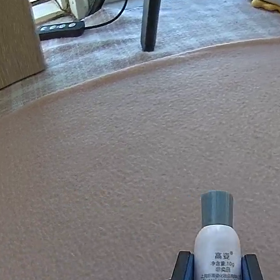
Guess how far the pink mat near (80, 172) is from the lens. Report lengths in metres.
The camera is separated from the pink mat near (80, 172) by 0.199 metres.

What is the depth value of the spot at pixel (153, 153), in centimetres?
Relative to the camera, the spot at pixel (153, 153) sits at a depth of 20.1 centimetres.

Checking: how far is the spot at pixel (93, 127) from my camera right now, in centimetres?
The spot at pixel (93, 127) lies at roughly 22.4 centimetres from the camera.

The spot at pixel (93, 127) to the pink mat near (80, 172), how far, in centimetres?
The estimated distance from the pink mat near (80, 172) to the spot at pixel (93, 127) is 4.2 centimetres.

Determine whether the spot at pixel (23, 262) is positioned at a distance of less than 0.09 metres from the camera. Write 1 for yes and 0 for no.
0

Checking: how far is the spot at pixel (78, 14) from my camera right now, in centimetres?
From the viewpoint of this photo, the spot at pixel (78, 14) is 35.4 centimetres away.

